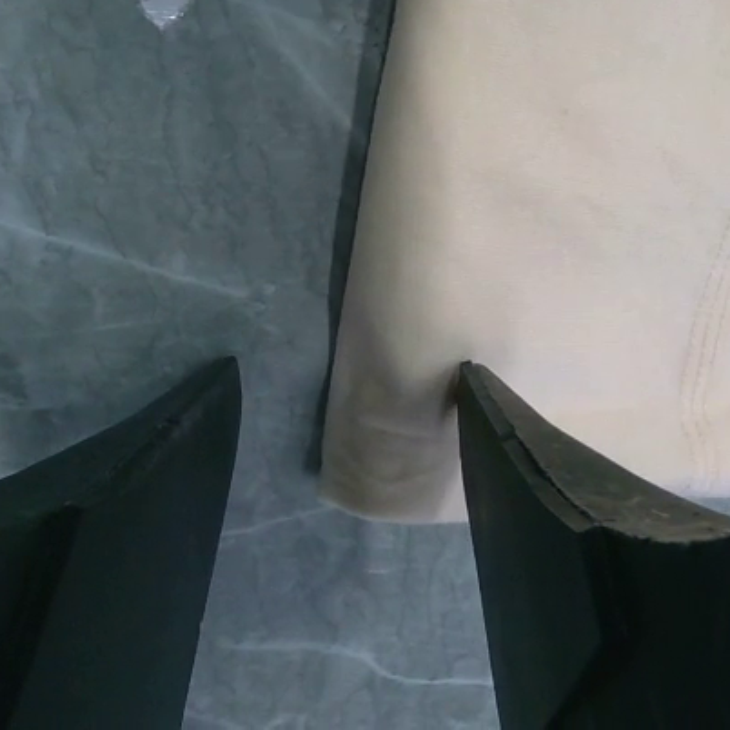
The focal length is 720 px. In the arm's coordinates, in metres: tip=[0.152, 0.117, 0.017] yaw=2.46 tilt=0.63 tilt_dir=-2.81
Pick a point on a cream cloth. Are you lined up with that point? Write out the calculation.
Cream cloth: at (651, 195)
Spot straight below the gripper: (342, 372)
Error right in the picture ≈ 0.063 m
Error up in the picture ≈ 0.036 m
Picture right, in the arm's axes = (cos(yaw), sin(yaw)) = (cos(2.46), sin(2.46)) = (-0.777, 0.630)
Picture up, in the arm's axes = (-sin(yaw), cos(yaw)) = (-0.630, -0.777)
Move = error right × picture right + error up × picture up = 0.063 × (-0.777, 0.630) + 0.036 × (-0.630, -0.777) = (-0.072, 0.012) m
New position = tip + move = (0.152, 0.117) + (-0.072, 0.012) = (0.080, 0.129) m
Length of the move = √((-0.072)² + 0.012²) = 0.073 m
Lined up (within 0.02 m)? 0.073 ≥ 0.02, so no
